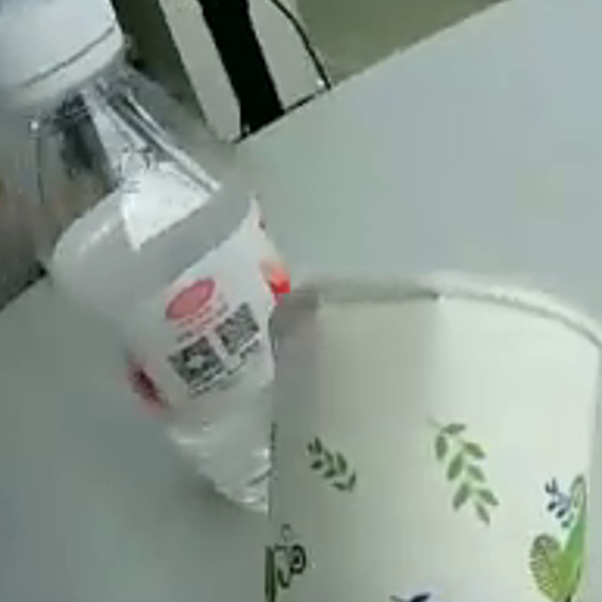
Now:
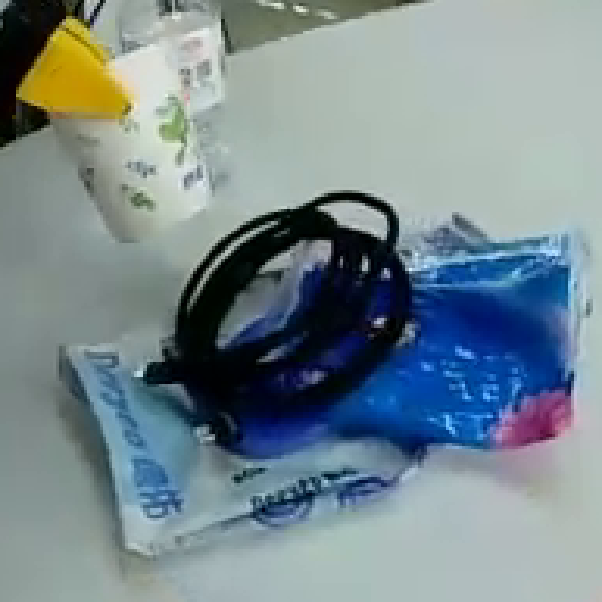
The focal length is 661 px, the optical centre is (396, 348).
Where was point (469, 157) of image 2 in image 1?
out of view
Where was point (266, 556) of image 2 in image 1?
out of view
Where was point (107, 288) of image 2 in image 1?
out of view
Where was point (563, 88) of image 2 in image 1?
out of view
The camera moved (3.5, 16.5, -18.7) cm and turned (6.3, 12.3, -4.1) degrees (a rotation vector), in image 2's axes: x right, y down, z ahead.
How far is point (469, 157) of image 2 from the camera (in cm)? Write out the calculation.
Same point in image 1: out of view, so can't triangulate
Depth by eye ≈ 44.2 cm
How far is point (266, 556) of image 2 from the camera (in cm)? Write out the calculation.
Same point in image 1: out of view, so can't triangulate
Depth by eye ≈ 22.4 cm
